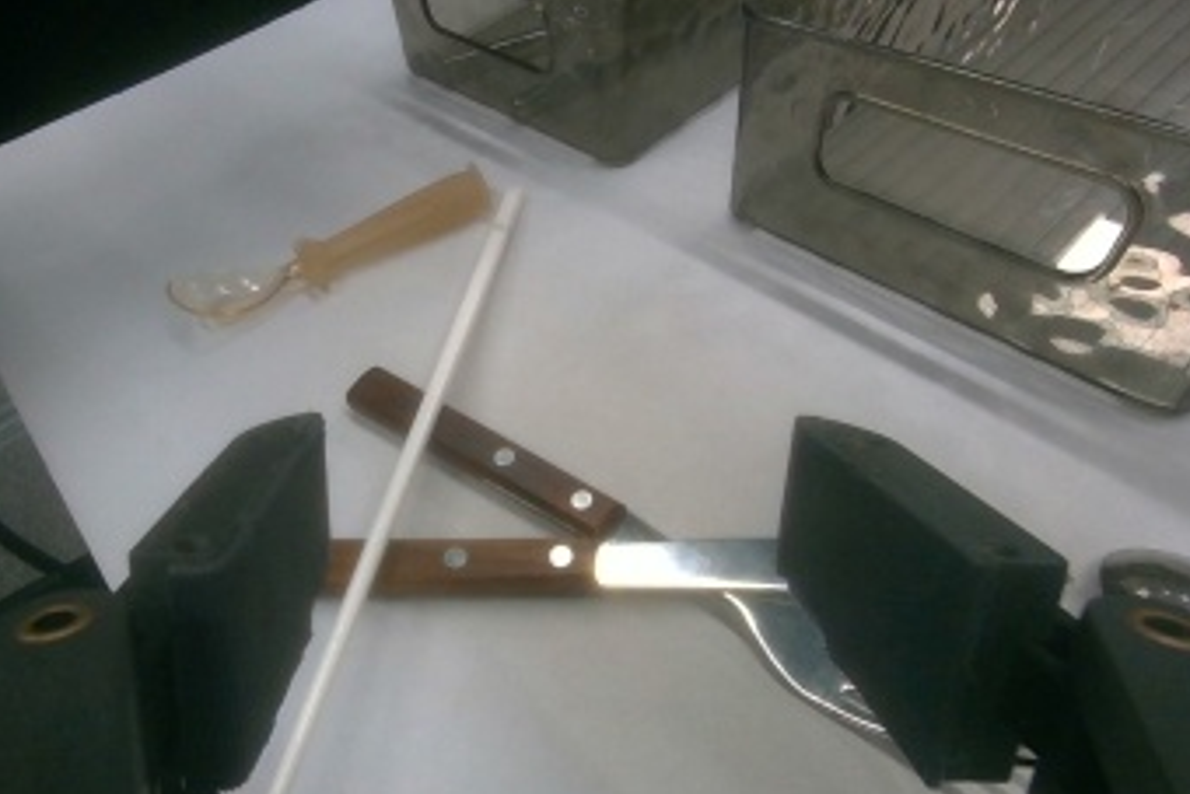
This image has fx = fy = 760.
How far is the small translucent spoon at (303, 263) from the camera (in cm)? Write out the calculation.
Real size: about 12.5 cm
Endpoints: (186, 309), (489, 192)
Size in pixels = sqrt((489 - 186)^2 + (309 - 192)^2) = 325 px
Distance = focal length * real size / size in pixels = 760 * 12.5 / 325 = 29.2 cm
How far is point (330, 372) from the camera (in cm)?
26.6
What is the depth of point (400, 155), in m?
0.345
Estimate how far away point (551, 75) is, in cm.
30.7
